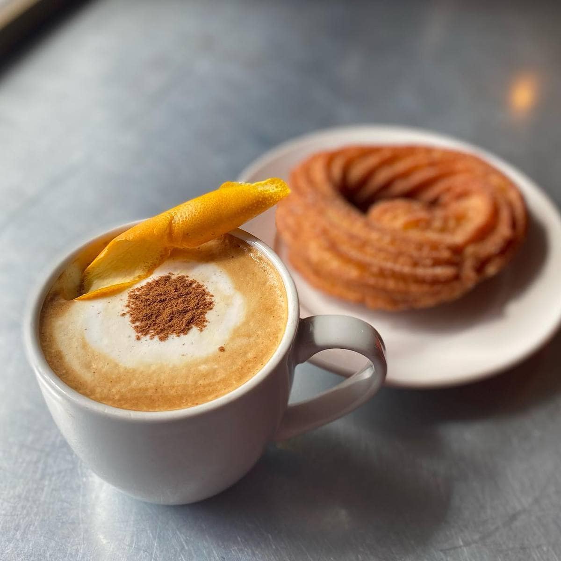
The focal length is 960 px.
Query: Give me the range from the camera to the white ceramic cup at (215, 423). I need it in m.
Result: Maybe 0.295 m.
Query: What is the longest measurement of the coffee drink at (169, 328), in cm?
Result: 8.1 cm end to end.
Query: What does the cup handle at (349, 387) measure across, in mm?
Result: My estimate is 32 mm.
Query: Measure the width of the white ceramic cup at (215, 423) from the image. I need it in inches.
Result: Roughly 4.1 in.
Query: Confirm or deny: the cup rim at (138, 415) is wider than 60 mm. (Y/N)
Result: Y
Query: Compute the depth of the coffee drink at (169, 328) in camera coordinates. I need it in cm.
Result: It's 31.3 cm away.
